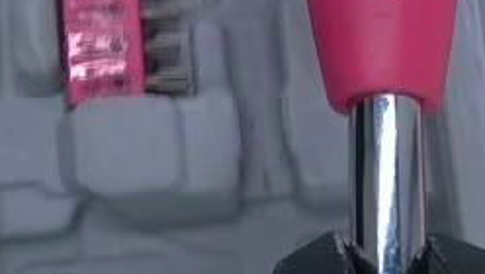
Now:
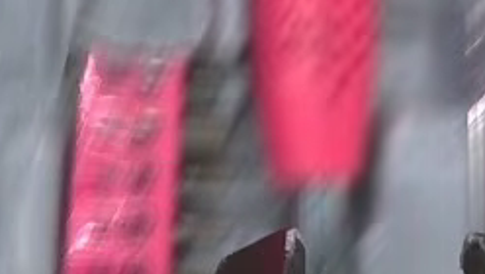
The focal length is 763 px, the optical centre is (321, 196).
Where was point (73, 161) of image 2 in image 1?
out of view
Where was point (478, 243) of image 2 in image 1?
on the gripper
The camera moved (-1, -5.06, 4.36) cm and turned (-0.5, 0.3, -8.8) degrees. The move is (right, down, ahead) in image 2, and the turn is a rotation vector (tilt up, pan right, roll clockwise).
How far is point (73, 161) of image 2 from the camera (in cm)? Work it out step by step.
Same point in image 1: out of view, so can't triangulate
Depth by eye: about 11.2 cm
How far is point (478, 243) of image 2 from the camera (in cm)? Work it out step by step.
Same point in image 1: it moves with the camera, so can't triangulate
Depth by eye: about 9.4 cm
